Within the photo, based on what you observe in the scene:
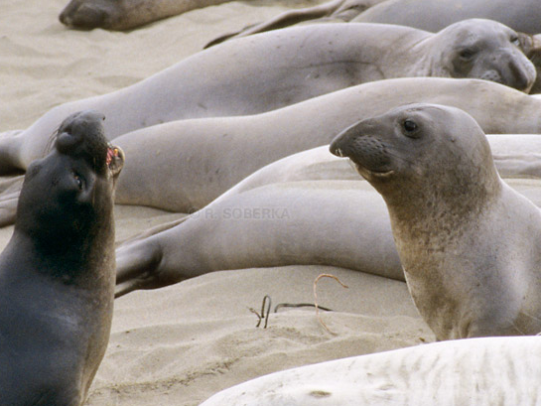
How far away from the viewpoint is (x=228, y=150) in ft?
33.4

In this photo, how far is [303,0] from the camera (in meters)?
16.2

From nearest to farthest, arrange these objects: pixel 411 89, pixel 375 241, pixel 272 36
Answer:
pixel 375 241
pixel 411 89
pixel 272 36

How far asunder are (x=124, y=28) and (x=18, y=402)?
999 cm

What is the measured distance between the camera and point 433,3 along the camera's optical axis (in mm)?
12962

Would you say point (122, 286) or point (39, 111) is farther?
point (39, 111)

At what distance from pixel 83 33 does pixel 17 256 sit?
9275mm

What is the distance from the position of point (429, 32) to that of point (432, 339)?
5831 millimetres

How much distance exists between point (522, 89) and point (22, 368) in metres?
4.33

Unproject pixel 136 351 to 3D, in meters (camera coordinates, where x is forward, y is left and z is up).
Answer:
(7.42, 0.41, -0.46)

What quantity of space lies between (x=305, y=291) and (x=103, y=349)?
4.24 feet

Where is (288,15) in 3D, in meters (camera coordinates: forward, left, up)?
(13.68, -0.10, 1.06)

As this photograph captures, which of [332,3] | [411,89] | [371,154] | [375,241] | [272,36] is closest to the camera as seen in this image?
[371,154]

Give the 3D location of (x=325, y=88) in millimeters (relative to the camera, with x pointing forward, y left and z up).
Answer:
(11421, -258, 539)

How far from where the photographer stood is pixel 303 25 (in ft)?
40.5

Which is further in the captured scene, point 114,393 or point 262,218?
point 262,218

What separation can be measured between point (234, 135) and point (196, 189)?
0.28m

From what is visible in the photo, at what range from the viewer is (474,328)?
21.4 feet

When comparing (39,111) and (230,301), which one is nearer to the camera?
(230,301)

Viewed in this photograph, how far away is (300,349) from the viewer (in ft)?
22.1

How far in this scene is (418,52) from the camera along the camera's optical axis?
1132 centimetres

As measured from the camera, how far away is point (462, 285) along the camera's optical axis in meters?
6.57

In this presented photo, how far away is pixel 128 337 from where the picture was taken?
7688mm
